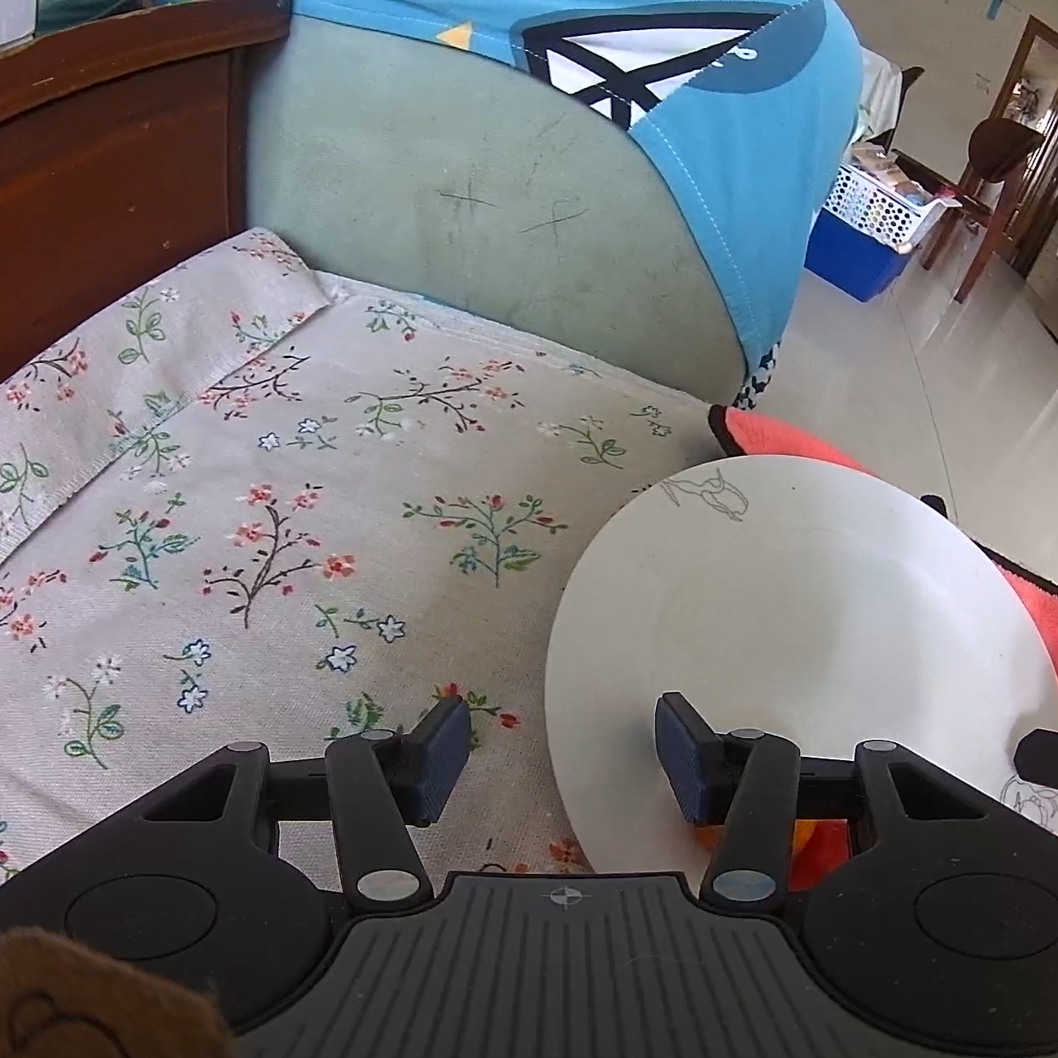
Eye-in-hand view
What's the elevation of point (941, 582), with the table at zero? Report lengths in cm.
It's 2.7 cm up.

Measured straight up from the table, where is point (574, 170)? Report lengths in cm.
Its height is 9.7 cm.

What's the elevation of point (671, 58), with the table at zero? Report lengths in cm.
Its height is 16.5 cm.

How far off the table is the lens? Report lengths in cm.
The camera is at 16.2 cm.

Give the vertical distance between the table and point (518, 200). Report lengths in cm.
Its height is 7.4 cm.

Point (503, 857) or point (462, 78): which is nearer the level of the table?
It's point (503, 857).

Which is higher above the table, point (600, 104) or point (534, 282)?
It's point (600, 104).

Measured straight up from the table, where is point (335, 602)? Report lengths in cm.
Its height is 0.0 cm.

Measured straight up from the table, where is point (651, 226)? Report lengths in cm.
It's 8.1 cm up.

